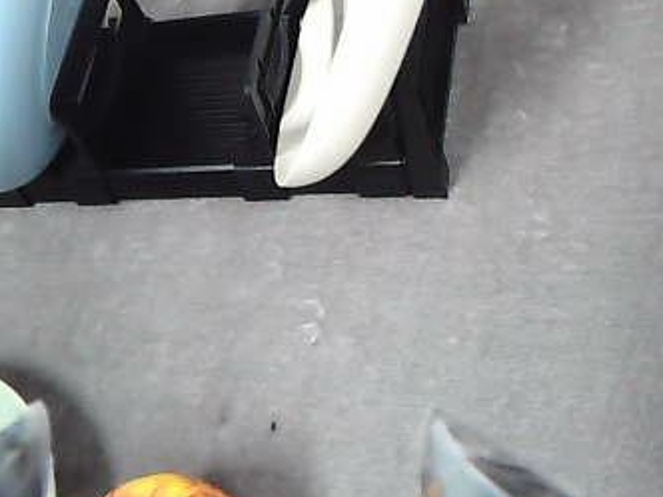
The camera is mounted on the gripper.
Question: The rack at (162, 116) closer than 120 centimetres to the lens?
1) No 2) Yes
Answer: 2) Yes

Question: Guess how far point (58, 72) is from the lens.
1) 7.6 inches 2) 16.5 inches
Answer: 2) 16.5 inches

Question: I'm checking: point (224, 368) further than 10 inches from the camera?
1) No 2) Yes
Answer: 2) Yes

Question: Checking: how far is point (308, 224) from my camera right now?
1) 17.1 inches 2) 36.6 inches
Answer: 1) 17.1 inches

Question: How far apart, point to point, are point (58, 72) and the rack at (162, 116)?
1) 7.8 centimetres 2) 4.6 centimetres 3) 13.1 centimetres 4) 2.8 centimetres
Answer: 1) 7.8 centimetres

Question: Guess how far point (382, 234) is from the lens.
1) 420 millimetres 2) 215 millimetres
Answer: 1) 420 millimetres

